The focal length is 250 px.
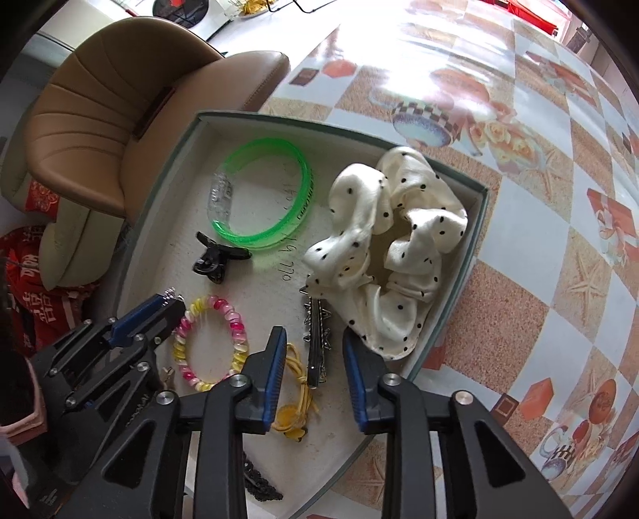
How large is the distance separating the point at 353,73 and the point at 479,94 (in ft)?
0.352

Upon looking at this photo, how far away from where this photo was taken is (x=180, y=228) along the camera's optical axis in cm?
18.1

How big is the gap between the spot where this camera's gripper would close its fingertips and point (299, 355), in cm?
1.9

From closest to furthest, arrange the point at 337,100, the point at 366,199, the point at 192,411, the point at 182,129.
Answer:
1. the point at 192,411
2. the point at 366,199
3. the point at 337,100
4. the point at 182,129

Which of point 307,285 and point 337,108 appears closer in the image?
point 307,285

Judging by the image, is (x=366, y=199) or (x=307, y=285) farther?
(x=307, y=285)

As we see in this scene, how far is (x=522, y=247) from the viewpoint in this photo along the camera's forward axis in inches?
4.37

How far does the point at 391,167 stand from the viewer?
0.100 meters

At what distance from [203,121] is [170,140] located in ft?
1.146

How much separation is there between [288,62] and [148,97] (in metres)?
0.453

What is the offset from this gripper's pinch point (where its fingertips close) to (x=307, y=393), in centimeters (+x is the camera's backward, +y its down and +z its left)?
(-0.2, 3.4, 0.5)

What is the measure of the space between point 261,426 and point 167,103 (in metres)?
0.696

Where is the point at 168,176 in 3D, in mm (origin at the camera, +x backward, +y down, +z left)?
(-160, -76, 115)

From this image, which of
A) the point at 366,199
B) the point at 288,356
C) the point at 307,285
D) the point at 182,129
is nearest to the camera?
the point at 366,199

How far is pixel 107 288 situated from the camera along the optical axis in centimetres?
108.0

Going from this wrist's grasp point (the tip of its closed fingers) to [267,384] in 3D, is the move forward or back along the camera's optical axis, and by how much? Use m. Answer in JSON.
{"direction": "back", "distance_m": 0.050}

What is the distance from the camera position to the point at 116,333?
4.84 inches

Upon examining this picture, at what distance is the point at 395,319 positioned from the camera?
10.7cm

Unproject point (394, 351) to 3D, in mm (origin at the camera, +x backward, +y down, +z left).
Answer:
(-105, 37, -37)

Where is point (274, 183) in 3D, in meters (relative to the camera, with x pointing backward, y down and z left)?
(-0.156, -0.060, 0.026)

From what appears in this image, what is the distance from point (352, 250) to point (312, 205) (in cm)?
6.4

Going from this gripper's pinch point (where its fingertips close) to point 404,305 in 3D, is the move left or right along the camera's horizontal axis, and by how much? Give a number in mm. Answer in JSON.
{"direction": "right", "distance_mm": 41}

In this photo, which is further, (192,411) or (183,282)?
(183,282)

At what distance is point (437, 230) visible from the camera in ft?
0.296

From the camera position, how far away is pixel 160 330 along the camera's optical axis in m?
0.132

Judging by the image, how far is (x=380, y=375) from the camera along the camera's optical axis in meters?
0.083
